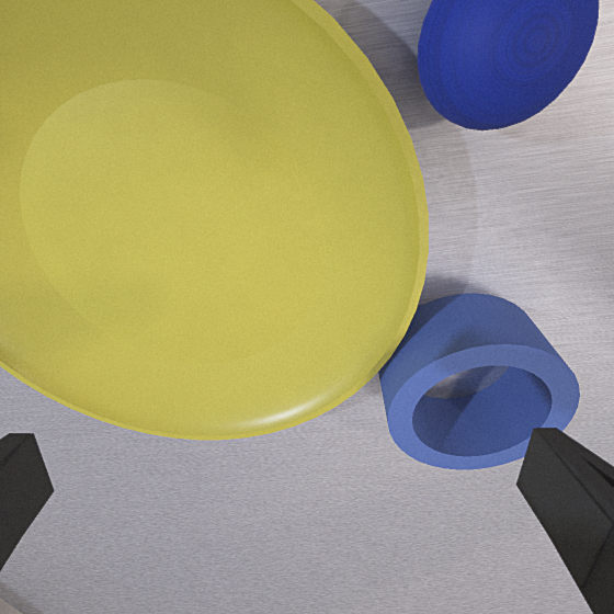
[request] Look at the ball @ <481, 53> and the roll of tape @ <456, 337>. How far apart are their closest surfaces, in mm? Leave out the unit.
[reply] 96
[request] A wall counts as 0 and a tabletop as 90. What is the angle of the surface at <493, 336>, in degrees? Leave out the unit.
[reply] 0
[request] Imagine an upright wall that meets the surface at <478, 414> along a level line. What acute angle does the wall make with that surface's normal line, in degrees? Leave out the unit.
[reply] 90
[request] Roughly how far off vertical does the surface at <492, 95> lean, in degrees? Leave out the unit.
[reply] 53
